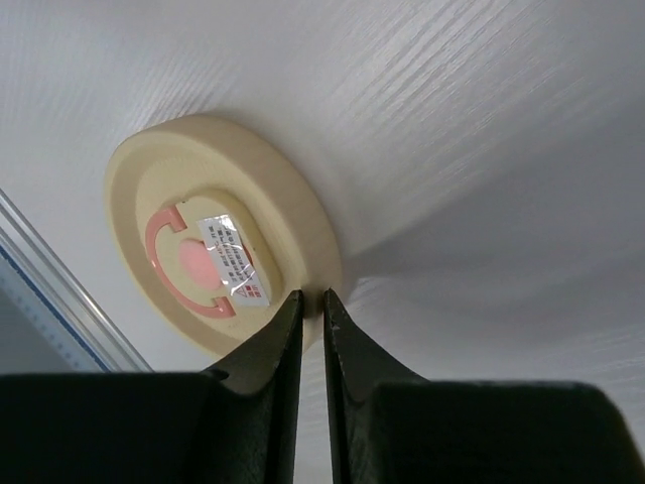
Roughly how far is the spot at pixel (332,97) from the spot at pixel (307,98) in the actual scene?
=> Approx. 0.009 meters
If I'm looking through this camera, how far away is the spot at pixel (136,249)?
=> Approx. 0.187 meters
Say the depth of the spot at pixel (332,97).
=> Approx. 0.123 meters
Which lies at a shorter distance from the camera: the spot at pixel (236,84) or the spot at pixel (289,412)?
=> The spot at pixel (289,412)
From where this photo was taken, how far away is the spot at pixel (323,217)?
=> Approx. 0.141 meters
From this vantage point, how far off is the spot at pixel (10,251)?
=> Approx. 0.316 meters
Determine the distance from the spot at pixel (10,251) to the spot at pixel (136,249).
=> Approx. 0.209 meters
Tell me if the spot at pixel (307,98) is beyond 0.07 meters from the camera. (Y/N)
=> Y
